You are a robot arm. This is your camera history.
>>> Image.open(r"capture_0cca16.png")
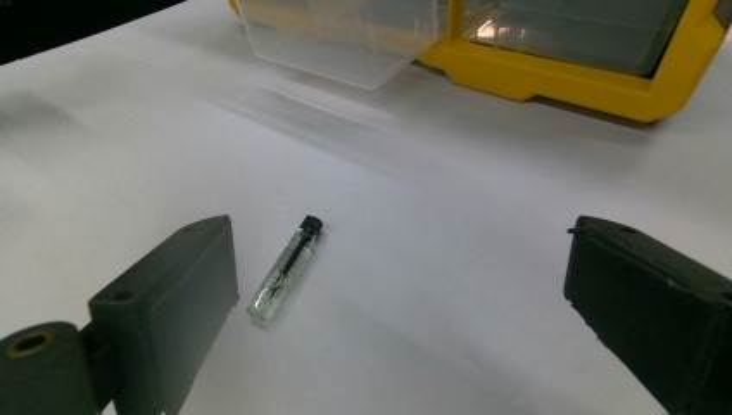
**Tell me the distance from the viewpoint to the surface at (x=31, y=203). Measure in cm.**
22.0 cm

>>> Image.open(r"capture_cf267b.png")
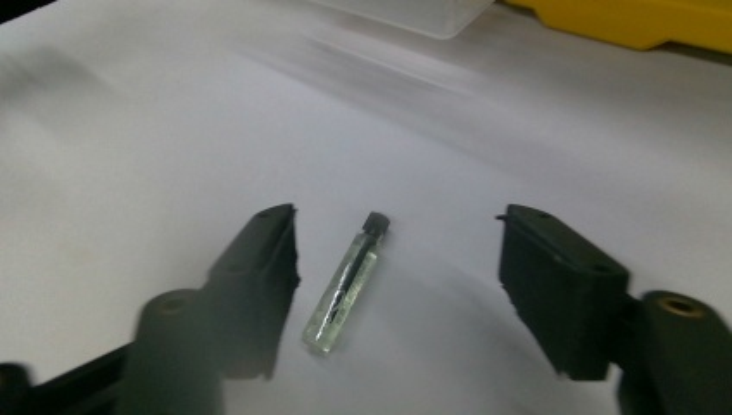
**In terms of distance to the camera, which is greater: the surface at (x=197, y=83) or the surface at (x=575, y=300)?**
the surface at (x=197, y=83)

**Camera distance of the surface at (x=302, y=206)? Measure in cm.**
16.0 cm

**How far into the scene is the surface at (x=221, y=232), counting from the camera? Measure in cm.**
15.9 cm

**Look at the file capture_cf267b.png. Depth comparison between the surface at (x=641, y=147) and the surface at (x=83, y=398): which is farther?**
the surface at (x=641, y=147)

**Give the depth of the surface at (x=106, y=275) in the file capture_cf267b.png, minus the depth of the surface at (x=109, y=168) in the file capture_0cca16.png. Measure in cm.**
-8.1 cm

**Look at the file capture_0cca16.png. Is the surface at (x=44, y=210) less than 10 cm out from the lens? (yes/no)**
no

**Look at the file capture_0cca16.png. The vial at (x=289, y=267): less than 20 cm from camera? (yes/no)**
yes

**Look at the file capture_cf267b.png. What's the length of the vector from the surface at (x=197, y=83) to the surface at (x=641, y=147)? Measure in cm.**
23.5 cm

